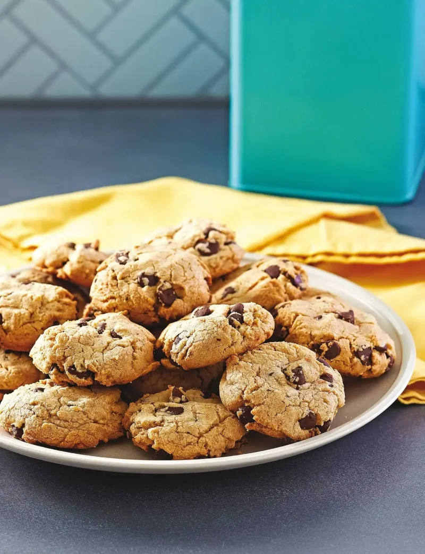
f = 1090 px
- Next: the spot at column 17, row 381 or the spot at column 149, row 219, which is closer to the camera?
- Looks like the spot at column 17, row 381.
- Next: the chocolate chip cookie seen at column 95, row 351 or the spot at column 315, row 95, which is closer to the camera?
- Looks like the chocolate chip cookie seen at column 95, row 351.
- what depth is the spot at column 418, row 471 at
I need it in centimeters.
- 56.1 cm, roughly.
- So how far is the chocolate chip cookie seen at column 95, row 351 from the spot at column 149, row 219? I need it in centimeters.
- roughly 26.0 cm
